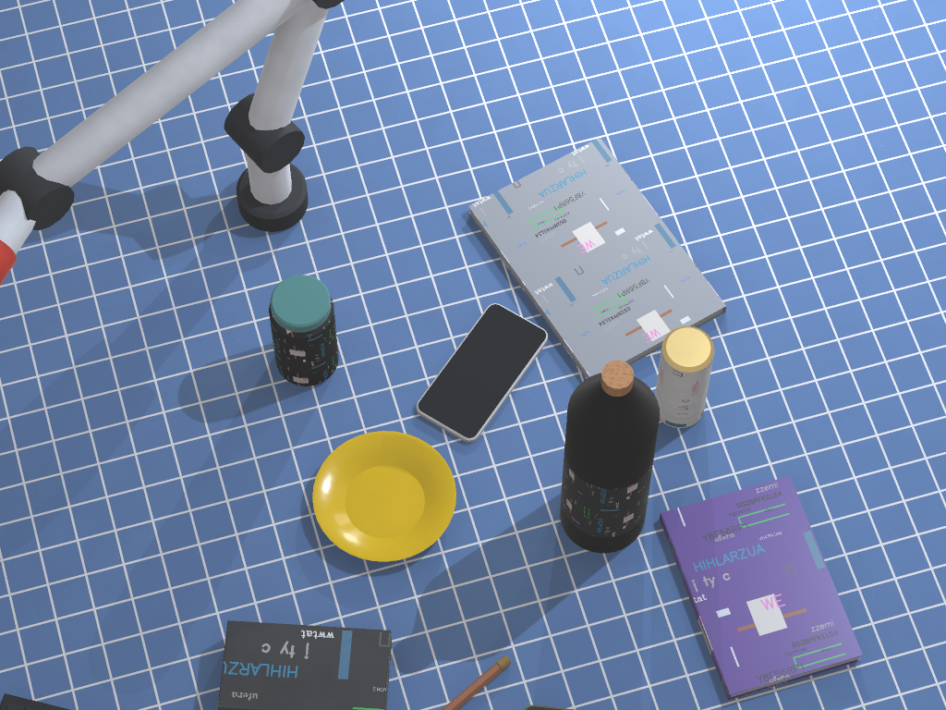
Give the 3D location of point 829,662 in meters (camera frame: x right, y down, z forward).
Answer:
(0.354, 0.306, 2.594)

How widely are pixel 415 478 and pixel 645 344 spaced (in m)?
0.29

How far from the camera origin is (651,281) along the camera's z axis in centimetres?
279.9

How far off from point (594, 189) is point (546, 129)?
0.332 feet

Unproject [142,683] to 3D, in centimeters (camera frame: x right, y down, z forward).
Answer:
(-32.9, 32.7, 259.9)

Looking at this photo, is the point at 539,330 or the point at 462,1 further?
the point at 462,1

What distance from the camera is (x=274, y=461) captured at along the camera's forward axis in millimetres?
2714

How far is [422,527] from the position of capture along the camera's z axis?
8.759 ft

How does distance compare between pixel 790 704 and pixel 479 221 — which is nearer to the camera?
pixel 790 704

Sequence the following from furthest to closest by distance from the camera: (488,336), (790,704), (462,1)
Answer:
1. (462,1)
2. (488,336)
3. (790,704)

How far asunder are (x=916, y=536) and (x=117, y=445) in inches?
32.79

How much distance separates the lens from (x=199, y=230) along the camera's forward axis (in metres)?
2.85

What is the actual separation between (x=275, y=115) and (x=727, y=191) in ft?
1.71

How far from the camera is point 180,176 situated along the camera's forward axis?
287.8 cm

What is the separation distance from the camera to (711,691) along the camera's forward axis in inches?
102.20

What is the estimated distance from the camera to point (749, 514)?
2670 mm

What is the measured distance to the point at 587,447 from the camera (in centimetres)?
246.8
